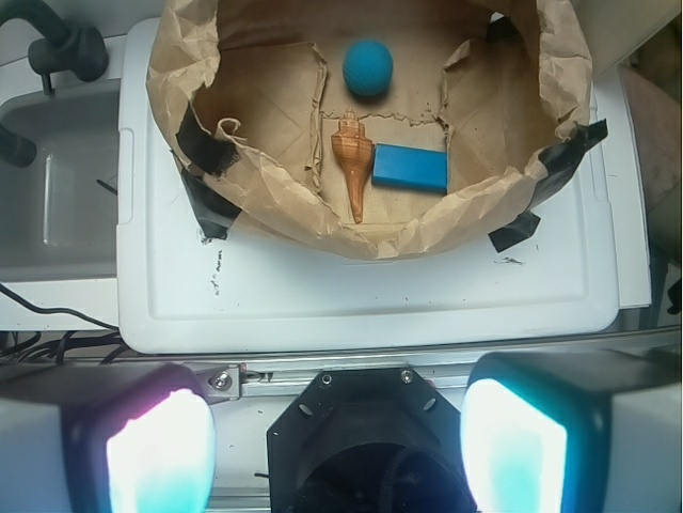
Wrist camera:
How far does the paper walls @ (320, 220) sit from the grey sink @ (53, 183)?
Options: 31 centimeters | 15 centimeters
31 centimeters
How far does the orange seashell @ (351, 158) sit from the blue block @ (410, 167)?
Options: 5 centimeters | 15 centimeters | 8 centimeters
5 centimeters
How far does the spot at (534, 180) sit from the white lid @ (362, 298)?
Options: 6 centimeters | 15 centimeters | 10 centimeters | 4 centimeters
15 centimeters
How far does the spot at (38, 90) sit from the spot at (270, 246)?
Options: 28 centimeters | 17 centimeters
28 centimeters
How far does the spot at (459, 65) sit from the spot at (614, 221)?
Options: 28 centimeters | 19 centimeters
19 centimeters
How far does the spot at (162, 175) sit from the spot at (628, 111)?
Options: 67 centimeters | 26 centimeters | 16 centimeters | 42 centimeters
42 centimeters
